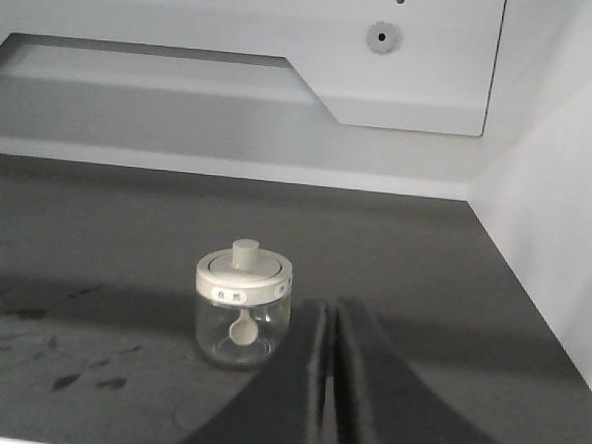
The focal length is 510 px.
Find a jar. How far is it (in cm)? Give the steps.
Location: (242, 280)
Opposite edges: (243, 239), (243, 365)
Size in pixels = 365 - 239 = 126 px
Physical size: about 10.5 cm
Distance from the camera = focal length * physical size / size in pixels = 510 * 10.5 / 126 = 42.5 cm
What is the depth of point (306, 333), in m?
0.10
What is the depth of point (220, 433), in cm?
6.7
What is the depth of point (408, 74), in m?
0.90
